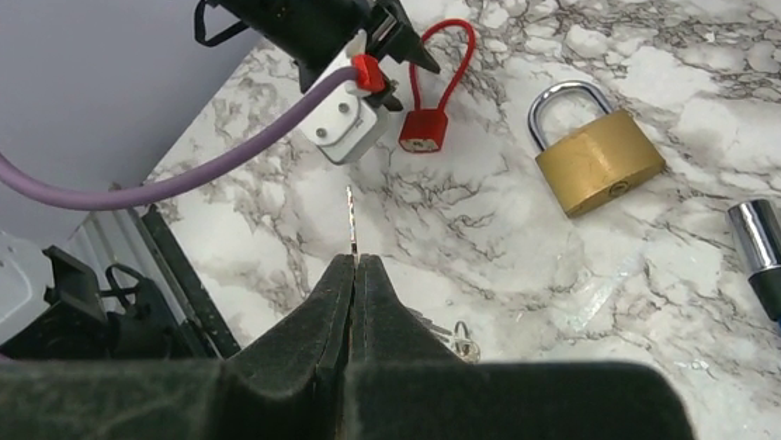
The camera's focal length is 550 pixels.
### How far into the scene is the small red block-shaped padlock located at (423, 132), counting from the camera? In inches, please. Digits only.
17.2

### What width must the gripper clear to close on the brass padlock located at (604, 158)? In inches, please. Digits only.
2.5

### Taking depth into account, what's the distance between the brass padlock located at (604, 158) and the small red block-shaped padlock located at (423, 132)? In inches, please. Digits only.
5.6

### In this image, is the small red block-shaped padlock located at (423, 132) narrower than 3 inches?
yes

